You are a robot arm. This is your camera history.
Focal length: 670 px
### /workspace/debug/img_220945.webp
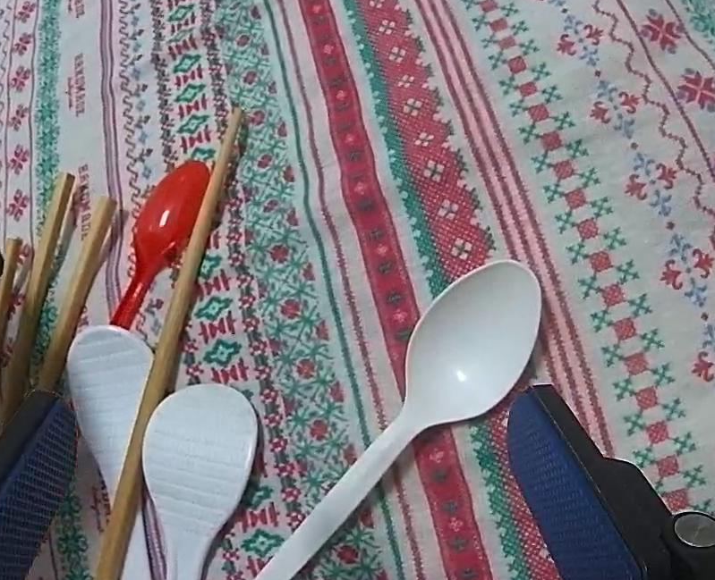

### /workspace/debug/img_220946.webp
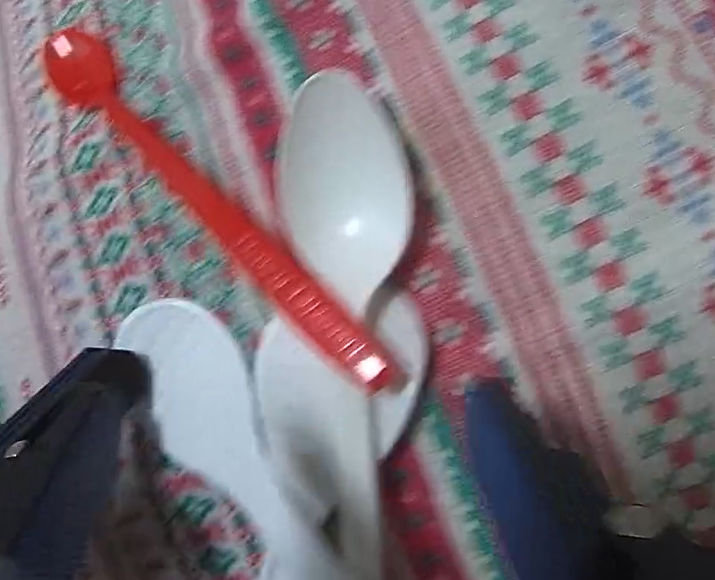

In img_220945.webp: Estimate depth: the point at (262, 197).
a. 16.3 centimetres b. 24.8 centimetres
b
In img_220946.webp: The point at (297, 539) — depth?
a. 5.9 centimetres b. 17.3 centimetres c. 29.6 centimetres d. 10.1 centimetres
b
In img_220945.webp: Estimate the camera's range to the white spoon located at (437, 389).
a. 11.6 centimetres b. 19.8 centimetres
b
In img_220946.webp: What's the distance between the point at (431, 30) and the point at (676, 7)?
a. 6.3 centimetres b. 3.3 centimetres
a
